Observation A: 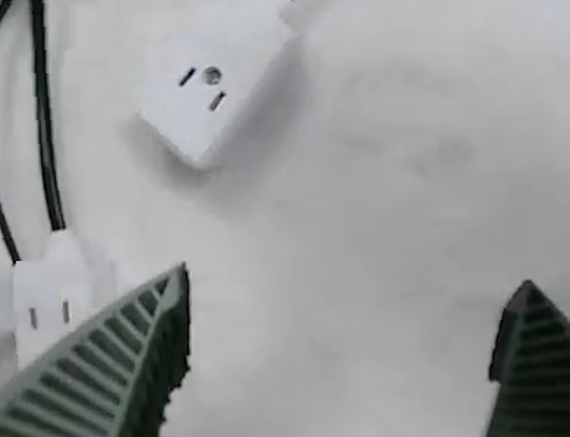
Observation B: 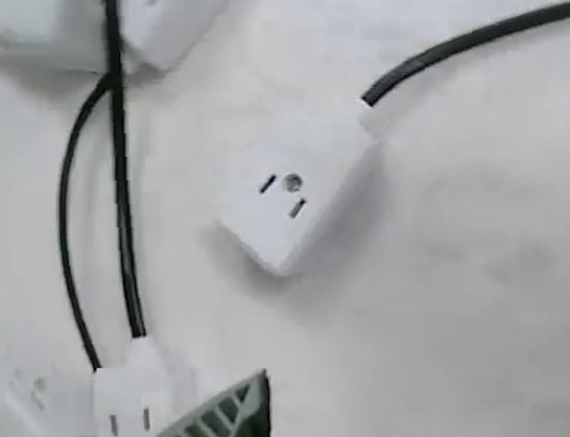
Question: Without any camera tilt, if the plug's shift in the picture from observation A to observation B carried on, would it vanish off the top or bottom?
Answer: bottom

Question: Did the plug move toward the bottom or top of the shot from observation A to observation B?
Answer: bottom

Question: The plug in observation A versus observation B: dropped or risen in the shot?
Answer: risen

